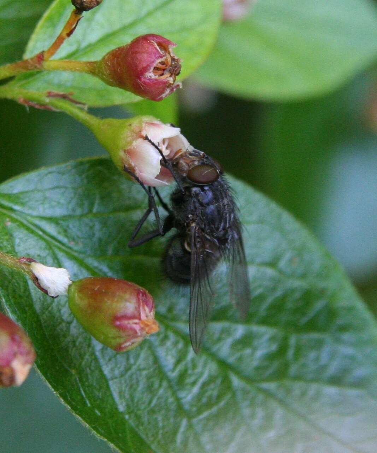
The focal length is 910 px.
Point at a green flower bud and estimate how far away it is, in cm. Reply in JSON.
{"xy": [139, 147], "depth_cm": 5.0}
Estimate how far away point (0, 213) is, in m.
0.052
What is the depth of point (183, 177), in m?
0.056
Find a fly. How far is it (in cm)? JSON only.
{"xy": [199, 234], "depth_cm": 5.6}
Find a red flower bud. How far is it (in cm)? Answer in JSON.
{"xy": [113, 311], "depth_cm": 4.7}
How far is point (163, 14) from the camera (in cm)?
5.8
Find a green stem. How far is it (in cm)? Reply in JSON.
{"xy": [70, 66], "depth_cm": 5.0}
